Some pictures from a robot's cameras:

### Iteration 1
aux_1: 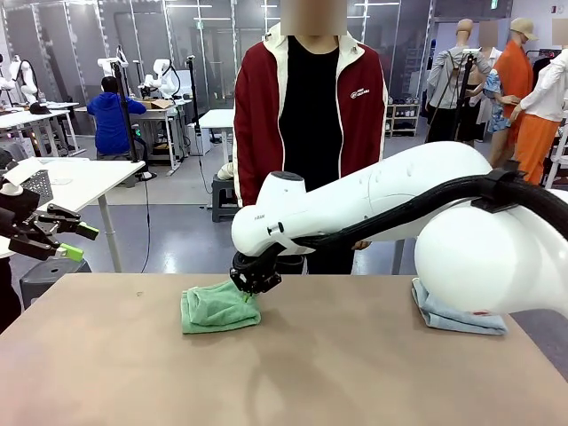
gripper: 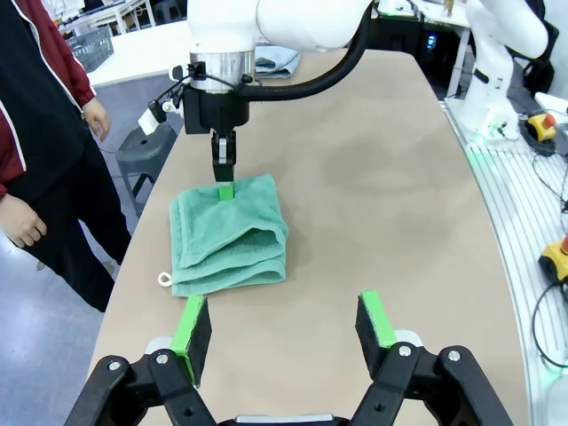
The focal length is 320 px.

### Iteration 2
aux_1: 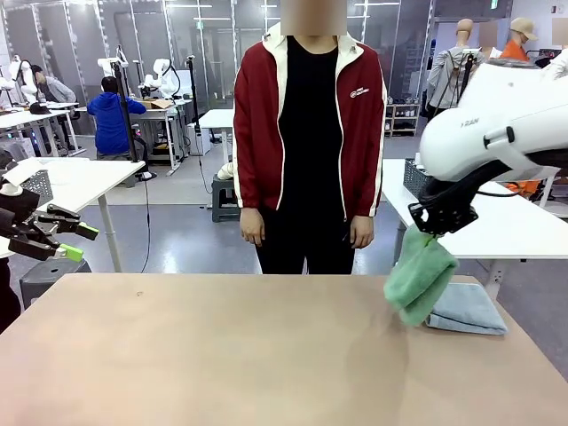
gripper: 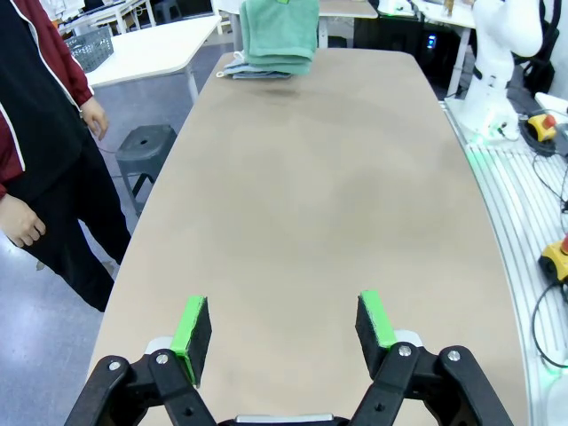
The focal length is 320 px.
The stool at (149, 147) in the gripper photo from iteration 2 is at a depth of 141 centimeters.
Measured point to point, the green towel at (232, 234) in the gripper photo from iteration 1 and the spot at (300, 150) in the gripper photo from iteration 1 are 24 centimeters apart.
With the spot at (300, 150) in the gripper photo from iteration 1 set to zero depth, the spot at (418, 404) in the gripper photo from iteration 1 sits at -28 centimeters.
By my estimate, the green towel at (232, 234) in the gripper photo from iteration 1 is 45 centimeters from the camera.
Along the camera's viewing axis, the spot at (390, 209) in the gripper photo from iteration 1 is 50 centimeters out.
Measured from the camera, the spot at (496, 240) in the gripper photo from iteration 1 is 44 centimeters away.
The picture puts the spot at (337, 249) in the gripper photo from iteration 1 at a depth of 46 centimeters.
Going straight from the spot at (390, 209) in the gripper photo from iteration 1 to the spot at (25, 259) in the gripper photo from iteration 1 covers 211 centimeters.
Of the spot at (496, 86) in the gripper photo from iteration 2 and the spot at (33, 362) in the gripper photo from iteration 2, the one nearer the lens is the spot at (496, 86) in the gripper photo from iteration 2.
